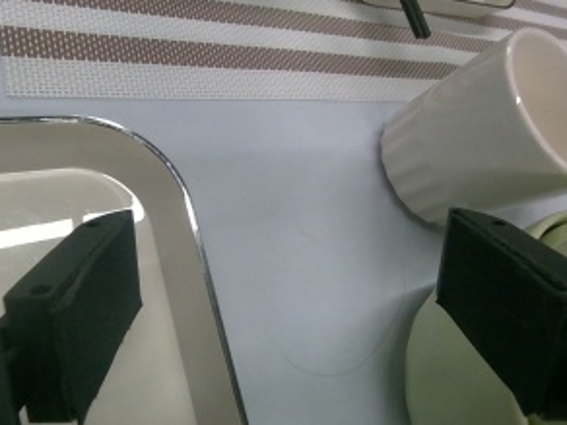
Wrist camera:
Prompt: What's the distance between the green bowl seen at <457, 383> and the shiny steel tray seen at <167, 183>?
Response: 10.2cm.

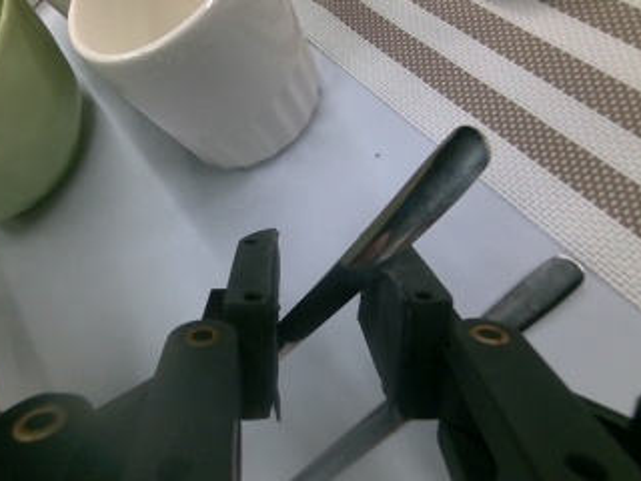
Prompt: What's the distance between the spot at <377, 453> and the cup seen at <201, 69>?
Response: 11.8cm.

